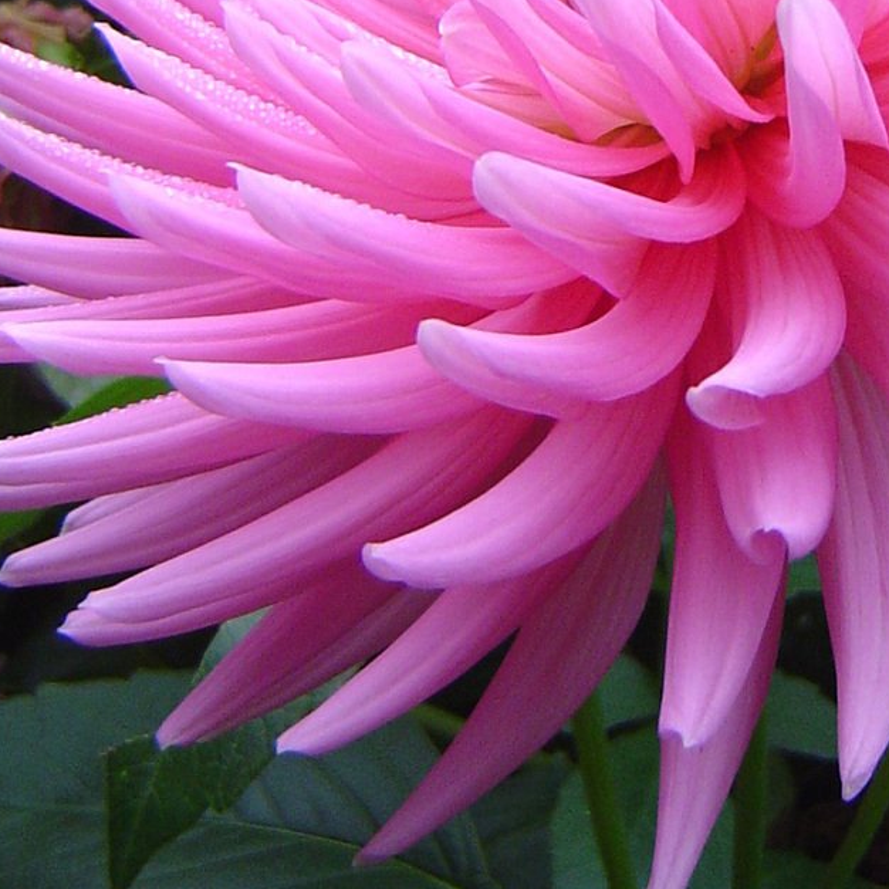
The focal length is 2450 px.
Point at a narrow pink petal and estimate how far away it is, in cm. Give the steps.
Location: (874, 573)
Opposite edges: (849, 797), (874, 388)
Size in the image = √((874 - 849)² + (797 - 388)²) = 410 px
Actual size ≈ 4.2 cm
Depth = focal length · actual size / size in the image = 2450 · 4.2 / 410 = 25.1 cm
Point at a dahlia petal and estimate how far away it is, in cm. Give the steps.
Location: (306, 531)
Opposite edges: (70, 634), (524, 423)
Size in the image = √((524 - 70)² + (634 - 423)²) = 501 px
Actual size ≈ 5.2 cm
Depth = focal length · actual size / size in the image = 2450 · 5.2 / 501 = 25.4 cm
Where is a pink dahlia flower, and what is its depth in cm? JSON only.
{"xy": [659, 121], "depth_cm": 25.6}
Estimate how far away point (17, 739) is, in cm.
39.1
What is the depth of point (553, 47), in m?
0.266
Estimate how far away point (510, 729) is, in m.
0.268
